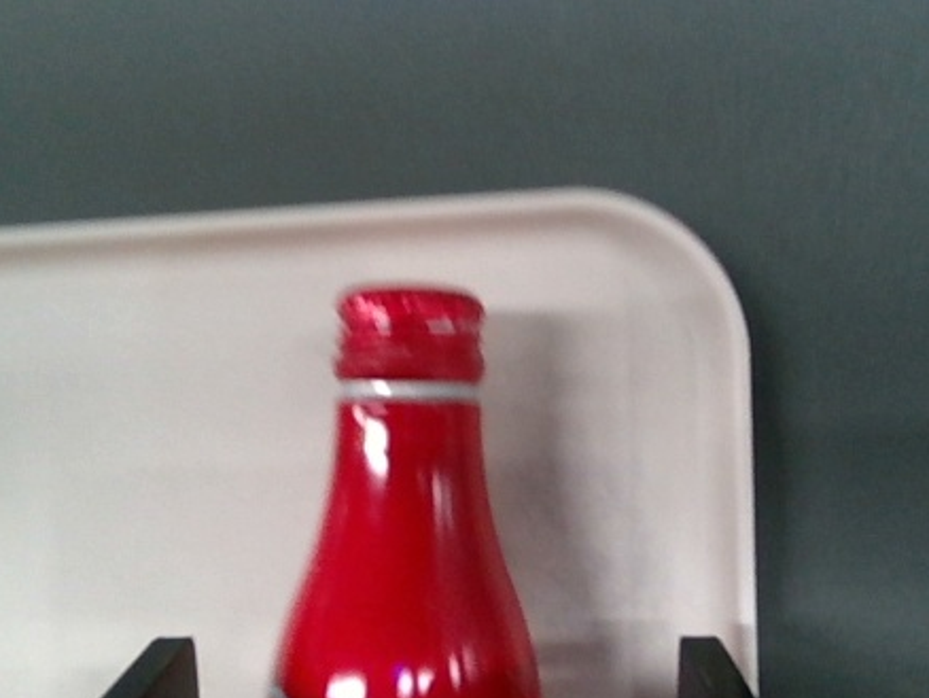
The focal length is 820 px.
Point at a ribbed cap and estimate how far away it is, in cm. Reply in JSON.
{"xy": [416, 334], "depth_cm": 15.1}
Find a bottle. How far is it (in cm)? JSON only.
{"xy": [408, 694], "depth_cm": 13.8}
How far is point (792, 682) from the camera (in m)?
0.172
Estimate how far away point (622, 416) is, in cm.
18.0
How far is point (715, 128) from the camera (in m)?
0.182
